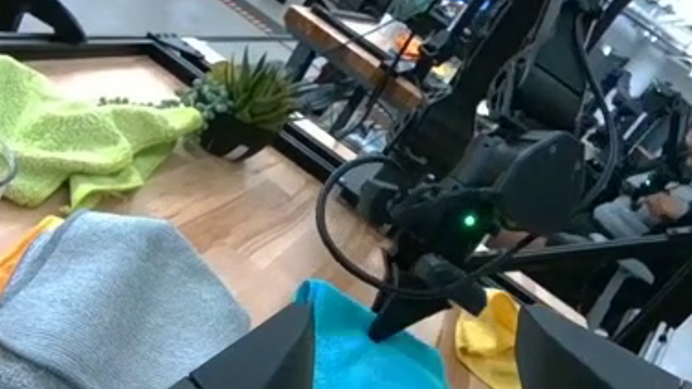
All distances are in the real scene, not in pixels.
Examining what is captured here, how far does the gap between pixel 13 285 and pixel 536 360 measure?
0.992ft

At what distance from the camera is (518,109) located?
1.570ft

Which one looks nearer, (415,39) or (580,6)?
(580,6)

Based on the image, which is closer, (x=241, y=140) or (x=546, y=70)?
(x=546, y=70)

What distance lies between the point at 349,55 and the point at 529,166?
1.417 m

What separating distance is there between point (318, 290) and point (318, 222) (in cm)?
16.0

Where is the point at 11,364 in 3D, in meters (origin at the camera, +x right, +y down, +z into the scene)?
(-0.154, 0.079, 0.276)

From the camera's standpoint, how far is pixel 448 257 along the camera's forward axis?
48.0cm

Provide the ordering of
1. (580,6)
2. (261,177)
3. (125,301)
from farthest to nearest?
(261,177), (580,6), (125,301)

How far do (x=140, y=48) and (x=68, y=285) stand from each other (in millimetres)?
543

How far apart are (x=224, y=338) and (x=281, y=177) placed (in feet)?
1.271

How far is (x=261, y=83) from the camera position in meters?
0.646

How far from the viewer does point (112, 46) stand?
0.740 m

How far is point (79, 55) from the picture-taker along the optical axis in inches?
27.15

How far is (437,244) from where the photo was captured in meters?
0.479

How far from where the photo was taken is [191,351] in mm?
342

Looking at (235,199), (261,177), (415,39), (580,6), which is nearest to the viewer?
(580,6)

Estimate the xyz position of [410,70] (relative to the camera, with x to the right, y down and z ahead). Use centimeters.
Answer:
(20.1, -38.1, 186.3)

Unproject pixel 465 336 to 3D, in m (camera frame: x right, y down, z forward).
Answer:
(0.125, 0.149, 0.611)

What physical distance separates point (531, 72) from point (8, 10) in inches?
21.65

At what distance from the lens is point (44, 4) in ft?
2.157

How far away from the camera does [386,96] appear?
70.48 inches

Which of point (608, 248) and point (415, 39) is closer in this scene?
point (608, 248)
